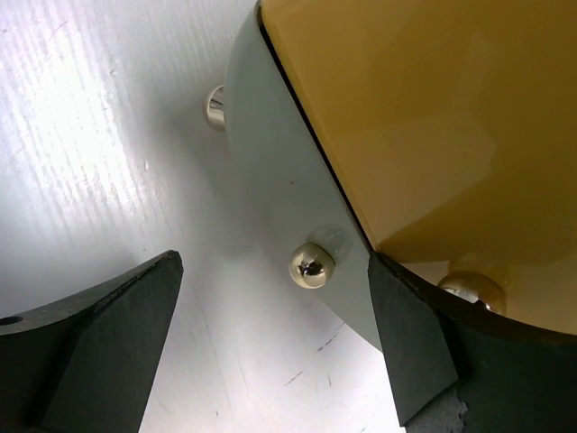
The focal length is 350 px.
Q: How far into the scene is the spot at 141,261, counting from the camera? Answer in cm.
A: 18.3 centimeters
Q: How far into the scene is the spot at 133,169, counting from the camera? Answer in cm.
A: 17.7 centimeters
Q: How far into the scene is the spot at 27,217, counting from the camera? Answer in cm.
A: 15.2 centimeters
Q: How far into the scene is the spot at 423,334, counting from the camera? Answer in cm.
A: 9.2 centimeters
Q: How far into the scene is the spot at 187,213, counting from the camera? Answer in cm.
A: 19.6 centimeters
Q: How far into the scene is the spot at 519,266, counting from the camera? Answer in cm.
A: 10.9 centimeters
